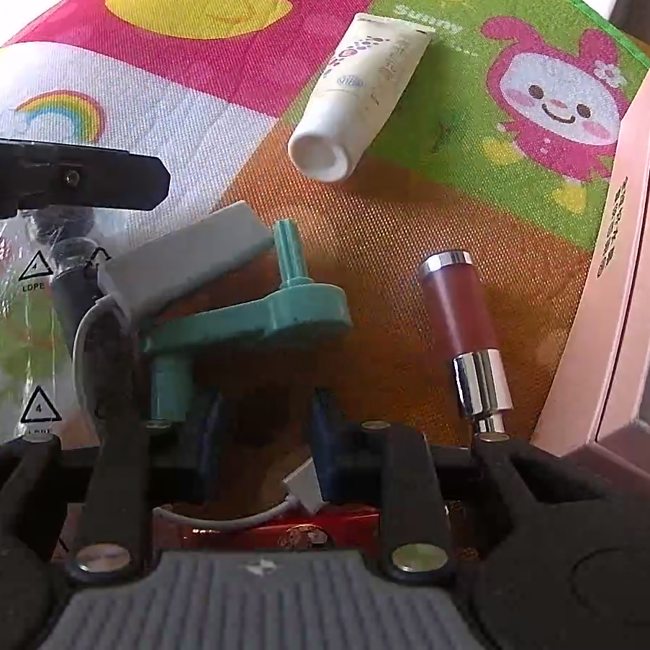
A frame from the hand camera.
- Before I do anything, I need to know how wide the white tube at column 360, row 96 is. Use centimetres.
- about 3.5 centimetres
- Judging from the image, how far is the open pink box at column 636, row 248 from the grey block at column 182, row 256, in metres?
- about 0.151 metres
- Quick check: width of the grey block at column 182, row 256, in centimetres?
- about 2.2 centimetres
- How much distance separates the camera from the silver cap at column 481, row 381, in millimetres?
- about 159 millimetres
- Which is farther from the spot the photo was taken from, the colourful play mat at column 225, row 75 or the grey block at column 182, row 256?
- the colourful play mat
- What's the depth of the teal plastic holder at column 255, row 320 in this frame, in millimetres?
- about 166 millimetres
